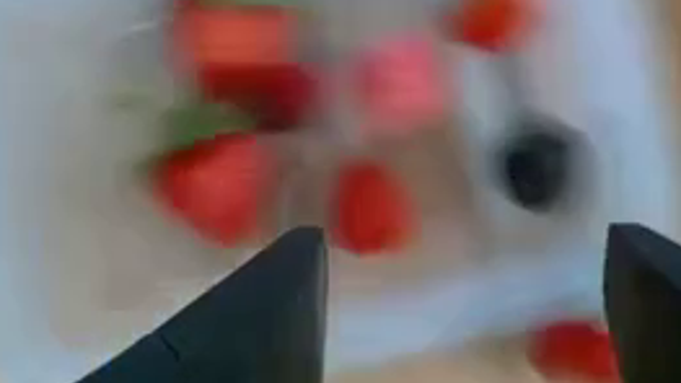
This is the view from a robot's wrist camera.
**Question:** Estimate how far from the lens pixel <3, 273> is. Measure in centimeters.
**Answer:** Around 27.6 cm

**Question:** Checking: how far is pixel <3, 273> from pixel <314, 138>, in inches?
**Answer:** Around 4.3 in

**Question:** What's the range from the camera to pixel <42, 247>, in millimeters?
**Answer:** Around 274 mm

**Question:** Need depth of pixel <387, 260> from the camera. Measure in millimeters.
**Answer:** Around 263 mm

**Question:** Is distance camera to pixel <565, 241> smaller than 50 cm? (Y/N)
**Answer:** Y

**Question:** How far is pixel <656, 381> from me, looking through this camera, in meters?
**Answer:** Around 0.090 m

